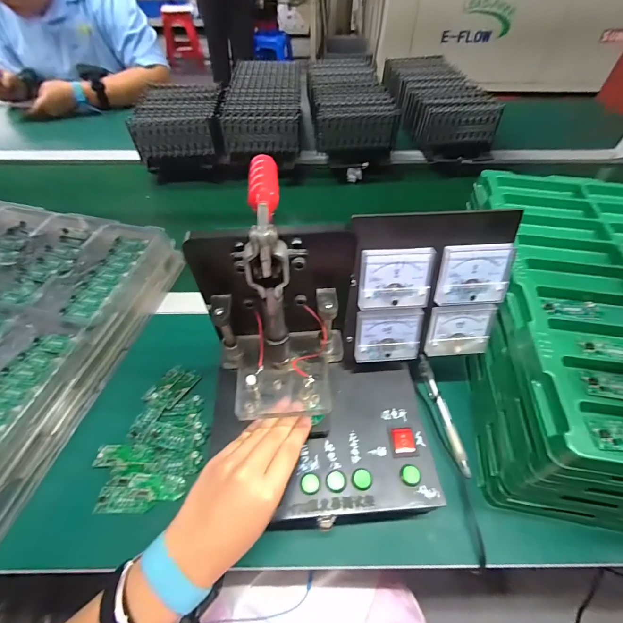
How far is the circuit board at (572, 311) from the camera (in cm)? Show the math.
Opposite edges: (543, 309), (602, 312)
Real size across the line of sight ≈ 5.9 cm
Size in pixels = √((602 − 543)² + (312 − 309)²) = 59 px
Focal length ≈ 330 px
Distance = focal length × real size ÷ size in pixels = 330 × 5.9 ÷ 59 = 33.0 cm
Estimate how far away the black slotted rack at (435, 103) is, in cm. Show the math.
Opposite edges: (397, 105), (503, 105)
Real size across the line of sight ≈ 26.4 cm
Size in pixels = 503 − 397 = 106 px
Distance = focal length × real size ÷ size in pixels = 330 × 26.4 ÷ 106 = 82.2 cm
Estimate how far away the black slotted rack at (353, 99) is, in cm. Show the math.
Opposite edges: (353, 57), (353, 150)
Real size across the line of sight ≈ 22.7 cm
Size in pixels = 150 − 57 = 93 px
Distance = focal length × real size ÷ size in pixels = 330 × 22.7 ÷ 93 = 80.5 cm
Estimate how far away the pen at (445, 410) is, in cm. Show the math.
Opposite edges: (419, 355), (469, 477)
Real size across the line of sight ≈ 15.8 cm
Size in pixels = √((469 − 419)² + (477 − 355)²) = 132 px
Distance = focal length × real size ÷ size in pixels = 330 × 15.8 ÷ 132 = 39.5 cm
